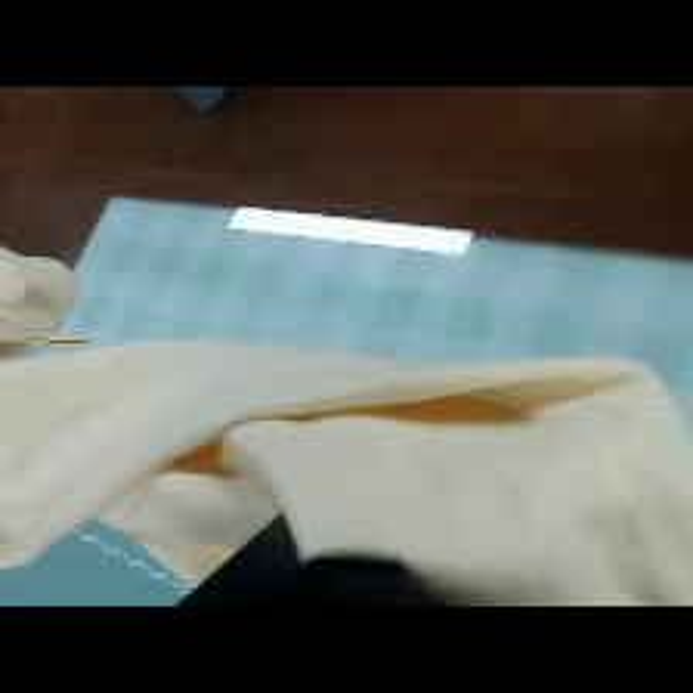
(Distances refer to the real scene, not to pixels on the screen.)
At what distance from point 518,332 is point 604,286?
7.0cm

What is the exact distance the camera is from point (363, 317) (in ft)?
2.069

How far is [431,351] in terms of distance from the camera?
1.923ft

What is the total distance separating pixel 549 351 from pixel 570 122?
0.220 meters

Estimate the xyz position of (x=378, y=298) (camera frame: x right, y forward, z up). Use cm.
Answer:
(6.9, 62.8, 7.7)

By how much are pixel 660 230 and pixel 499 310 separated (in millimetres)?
131

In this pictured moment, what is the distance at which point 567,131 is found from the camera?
2.006ft

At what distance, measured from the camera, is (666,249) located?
1.748 feet

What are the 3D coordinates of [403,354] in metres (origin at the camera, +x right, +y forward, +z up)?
(0.087, 0.598, 0.027)

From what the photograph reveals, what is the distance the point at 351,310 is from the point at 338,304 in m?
0.016

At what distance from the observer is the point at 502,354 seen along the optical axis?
0.554 meters

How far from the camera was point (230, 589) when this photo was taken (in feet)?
0.451

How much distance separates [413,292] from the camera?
2.013ft

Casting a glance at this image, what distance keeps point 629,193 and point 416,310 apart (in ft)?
0.622

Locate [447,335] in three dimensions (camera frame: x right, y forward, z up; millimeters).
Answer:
(120, 583, 41)

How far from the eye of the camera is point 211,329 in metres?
0.716

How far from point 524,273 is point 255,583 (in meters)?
0.483

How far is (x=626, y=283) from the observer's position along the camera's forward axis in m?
0.524
